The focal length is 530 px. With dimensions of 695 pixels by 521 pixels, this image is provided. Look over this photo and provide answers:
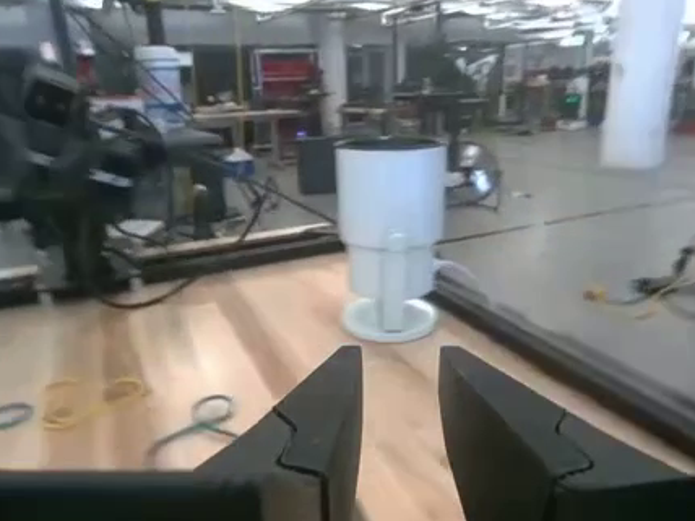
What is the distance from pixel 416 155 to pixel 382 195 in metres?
0.05

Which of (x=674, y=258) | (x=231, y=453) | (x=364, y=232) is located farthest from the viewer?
(x=674, y=258)

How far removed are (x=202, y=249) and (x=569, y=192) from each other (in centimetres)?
388.3

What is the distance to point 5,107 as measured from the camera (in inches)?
20.96

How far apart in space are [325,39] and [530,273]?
7.524ft

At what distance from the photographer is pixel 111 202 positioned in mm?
564

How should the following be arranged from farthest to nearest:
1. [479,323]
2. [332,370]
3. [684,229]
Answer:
[684,229]
[479,323]
[332,370]

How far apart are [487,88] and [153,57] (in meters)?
3.29

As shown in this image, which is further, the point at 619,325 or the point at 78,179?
the point at 619,325

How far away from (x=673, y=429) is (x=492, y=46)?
13.852ft

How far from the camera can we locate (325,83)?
404.0 centimetres

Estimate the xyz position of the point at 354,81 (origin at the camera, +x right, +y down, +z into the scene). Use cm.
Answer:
(5.7, -136.4, 406.8)

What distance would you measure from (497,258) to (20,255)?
2.82m

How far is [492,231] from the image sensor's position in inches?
153.76

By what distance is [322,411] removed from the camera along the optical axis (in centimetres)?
7.4

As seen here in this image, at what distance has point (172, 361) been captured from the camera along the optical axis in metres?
0.51

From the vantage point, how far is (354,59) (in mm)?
4027

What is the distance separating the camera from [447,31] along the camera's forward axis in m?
4.05

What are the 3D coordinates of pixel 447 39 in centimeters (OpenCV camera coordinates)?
(76.5, -168.8, 406.2)

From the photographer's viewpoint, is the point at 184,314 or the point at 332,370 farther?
the point at 184,314

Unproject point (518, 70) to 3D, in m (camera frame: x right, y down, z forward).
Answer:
(1.338, -1.481, 4.130)

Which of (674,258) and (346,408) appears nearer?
(346,408)

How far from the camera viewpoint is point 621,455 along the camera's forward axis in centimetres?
6.2
